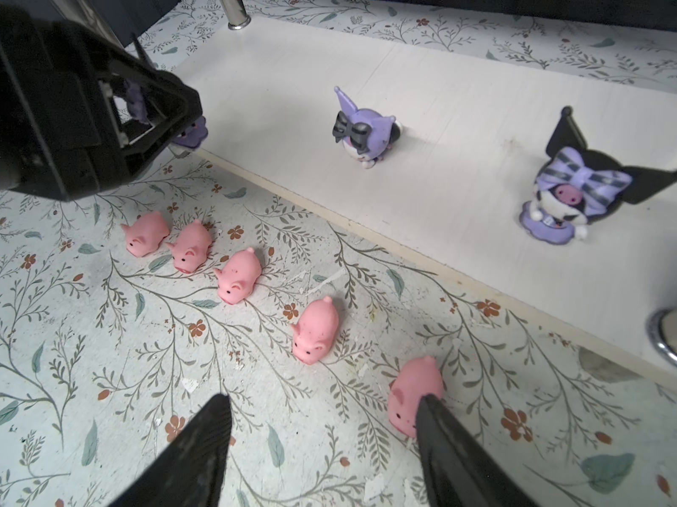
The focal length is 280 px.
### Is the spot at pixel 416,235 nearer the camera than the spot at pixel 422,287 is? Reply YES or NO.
YES

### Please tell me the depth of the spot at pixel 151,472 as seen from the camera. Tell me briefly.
Approximately 2.4 inches.

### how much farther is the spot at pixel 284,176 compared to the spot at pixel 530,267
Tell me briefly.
Estimated 2.2 inches.

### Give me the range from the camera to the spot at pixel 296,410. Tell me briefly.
Close to 8.6 inches.

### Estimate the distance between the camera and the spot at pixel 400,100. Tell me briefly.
Approximately 10.0 inches.

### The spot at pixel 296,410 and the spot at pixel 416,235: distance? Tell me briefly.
It's about 6.0 inches.

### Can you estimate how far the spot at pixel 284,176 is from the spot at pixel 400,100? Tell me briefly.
Approximately 4.8 inches.

